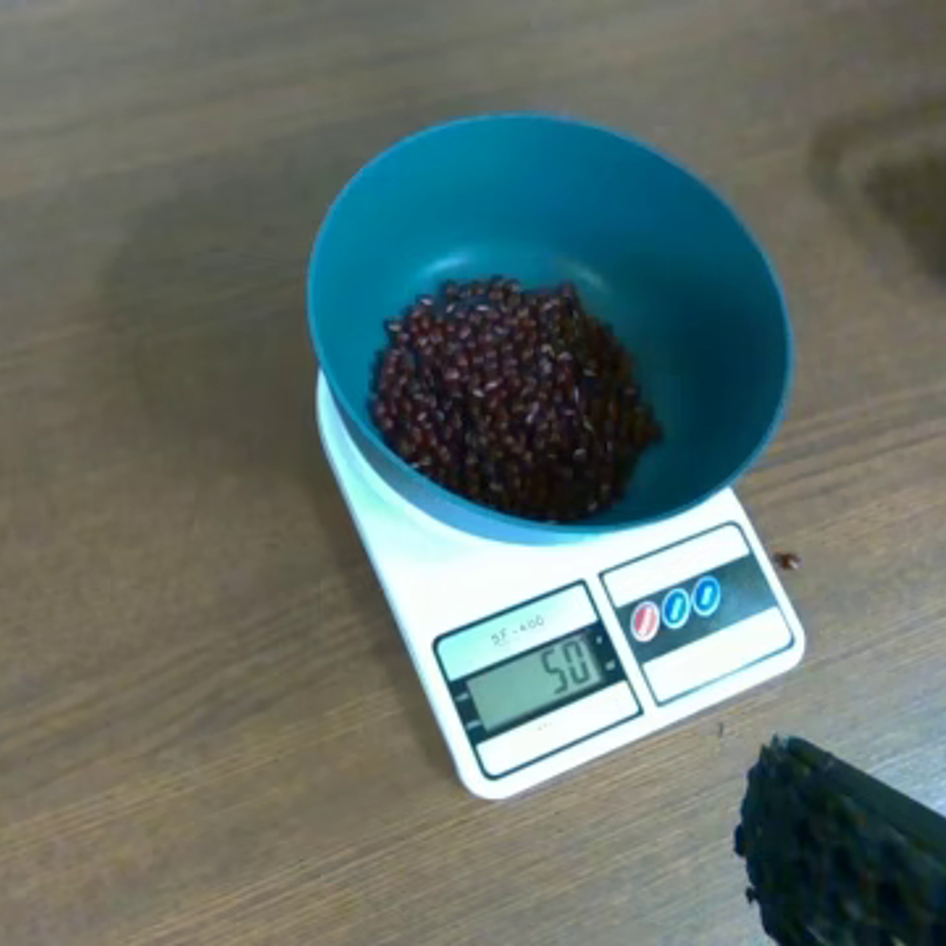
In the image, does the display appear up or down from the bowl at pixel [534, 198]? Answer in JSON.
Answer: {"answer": "down"}
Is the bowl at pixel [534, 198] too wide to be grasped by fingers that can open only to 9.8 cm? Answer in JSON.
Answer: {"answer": true}
